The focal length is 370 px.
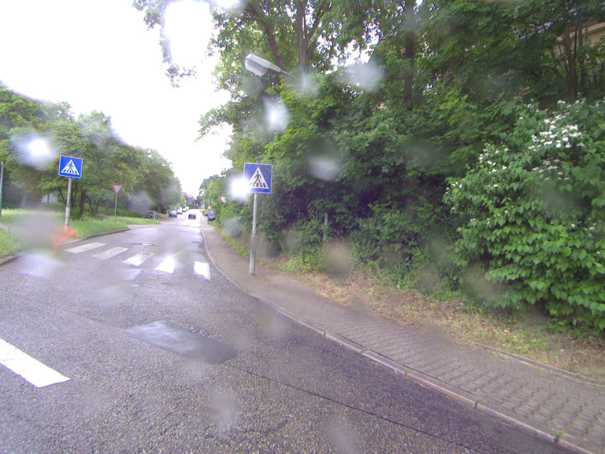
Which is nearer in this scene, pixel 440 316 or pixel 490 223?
pixel 490 223

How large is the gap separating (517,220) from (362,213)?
16.4 feet

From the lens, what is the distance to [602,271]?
5.01m

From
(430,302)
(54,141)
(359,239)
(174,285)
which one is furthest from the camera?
(54,141)

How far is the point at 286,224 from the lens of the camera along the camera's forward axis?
1278cm

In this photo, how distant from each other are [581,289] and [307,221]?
803 cm

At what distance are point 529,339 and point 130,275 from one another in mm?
8246

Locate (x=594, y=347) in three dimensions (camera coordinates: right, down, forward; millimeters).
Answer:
(4188, 1659, 5365)

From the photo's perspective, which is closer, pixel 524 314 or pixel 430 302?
pixel 524 314

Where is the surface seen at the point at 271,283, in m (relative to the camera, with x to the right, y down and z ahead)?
(-0.82, 1.45, 9.77)

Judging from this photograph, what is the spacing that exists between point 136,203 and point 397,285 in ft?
251

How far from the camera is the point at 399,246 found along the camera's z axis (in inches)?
338

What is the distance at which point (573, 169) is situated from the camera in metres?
5.14

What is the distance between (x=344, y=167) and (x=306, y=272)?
10.9 feet

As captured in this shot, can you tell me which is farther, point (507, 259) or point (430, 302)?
point (430, 302)

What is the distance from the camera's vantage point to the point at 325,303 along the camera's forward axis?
25.7ft

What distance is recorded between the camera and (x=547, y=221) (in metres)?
5.63

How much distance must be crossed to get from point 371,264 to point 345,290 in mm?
1046

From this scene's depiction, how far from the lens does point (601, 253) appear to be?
5158 mm

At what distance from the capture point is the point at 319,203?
10.7m

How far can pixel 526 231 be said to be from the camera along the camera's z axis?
5.82 m

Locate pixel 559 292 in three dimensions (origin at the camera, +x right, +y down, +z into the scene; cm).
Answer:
(381, 94, 556)

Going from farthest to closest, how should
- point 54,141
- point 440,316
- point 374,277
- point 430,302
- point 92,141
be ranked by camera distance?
1. point 92,141
2. point 54,141
3. point 374,277
4. point 430,302
5. point 440,316
